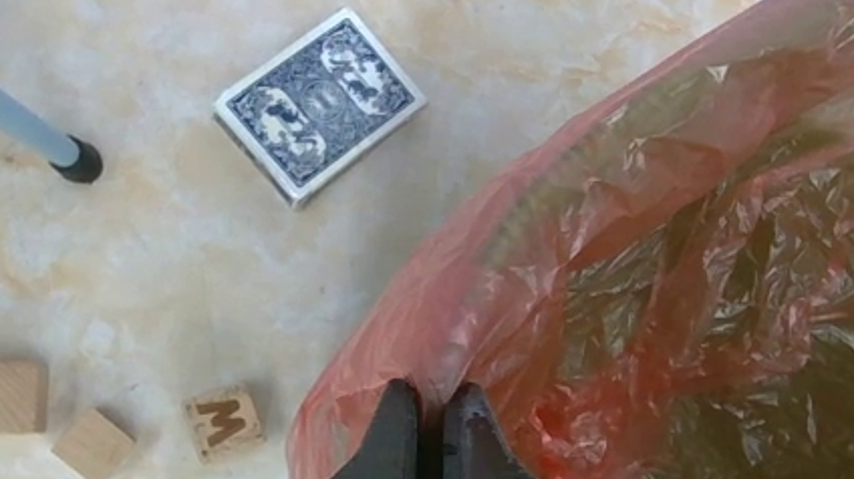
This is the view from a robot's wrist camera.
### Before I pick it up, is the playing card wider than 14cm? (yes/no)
no

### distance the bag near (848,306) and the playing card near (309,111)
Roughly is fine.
27cm

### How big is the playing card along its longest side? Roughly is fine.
9cm

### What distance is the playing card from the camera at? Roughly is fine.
44cm

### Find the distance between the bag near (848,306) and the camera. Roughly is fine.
29cm

